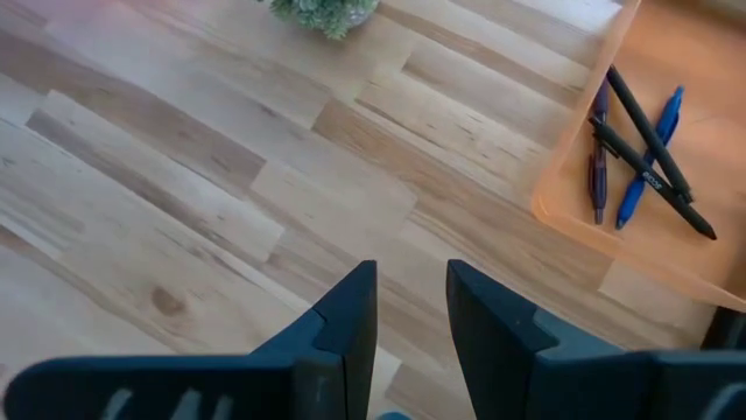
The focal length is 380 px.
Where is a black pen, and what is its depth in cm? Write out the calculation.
Pixel: (620, 149)
Edge pixels: (589, 119), (714, 239)
Size in pixels = √((714 - 589)² + (239 - 119)²) = 173 px
Actual size ≈ 14.6 cm
Distance = focal length × actual size / size in pixels = 380 × 14.6 / 173 = 32.1 cm
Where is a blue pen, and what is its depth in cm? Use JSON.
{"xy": [669, 118], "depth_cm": 32.6}
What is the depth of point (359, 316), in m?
0.07
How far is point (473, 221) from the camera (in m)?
0.33
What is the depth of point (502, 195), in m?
0.33
